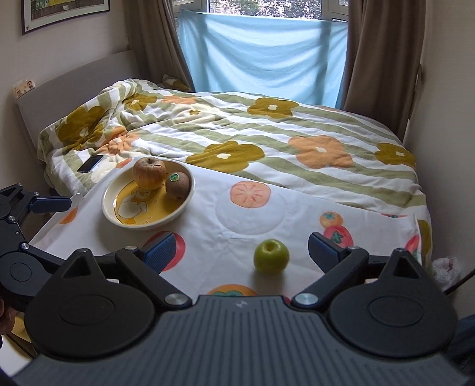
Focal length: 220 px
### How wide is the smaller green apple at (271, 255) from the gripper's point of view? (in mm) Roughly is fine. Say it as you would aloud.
Fifty millimetres

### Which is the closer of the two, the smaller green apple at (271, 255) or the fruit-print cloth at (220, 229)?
The smaller green apple

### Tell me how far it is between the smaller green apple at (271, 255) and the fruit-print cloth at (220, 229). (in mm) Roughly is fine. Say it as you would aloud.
One hundred twenty millimetres

